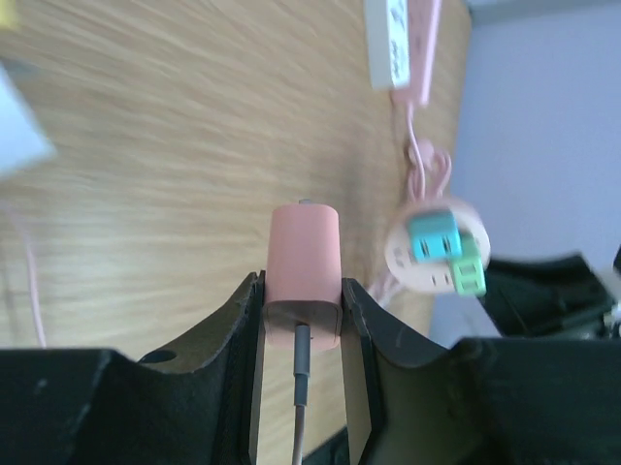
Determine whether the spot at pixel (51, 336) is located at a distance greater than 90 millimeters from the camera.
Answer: Yes
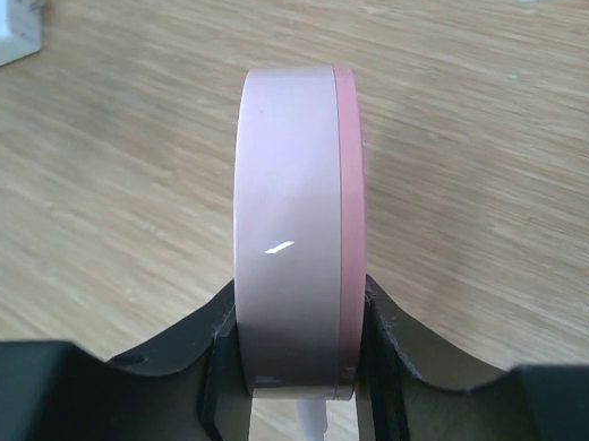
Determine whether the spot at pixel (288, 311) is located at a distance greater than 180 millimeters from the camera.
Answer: No
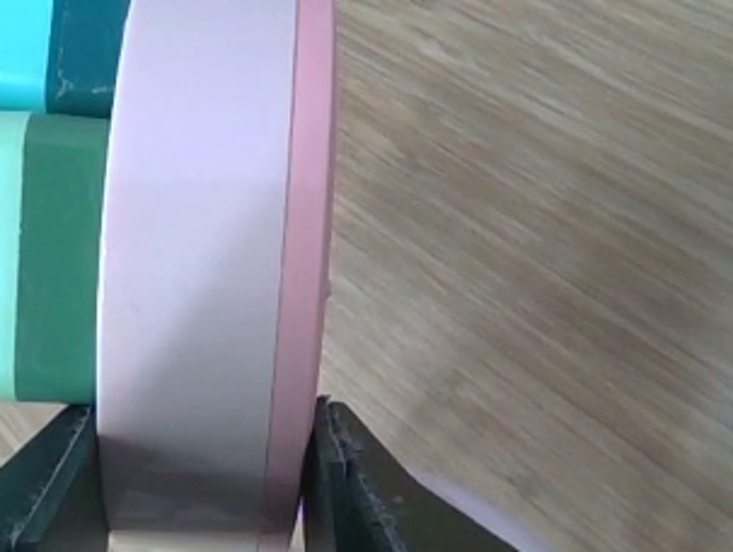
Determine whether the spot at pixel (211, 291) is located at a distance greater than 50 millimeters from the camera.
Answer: Yes
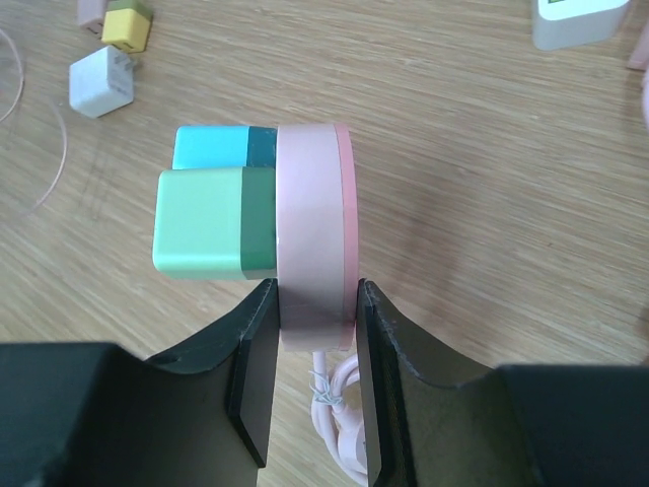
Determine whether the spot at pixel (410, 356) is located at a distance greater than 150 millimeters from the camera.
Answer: No
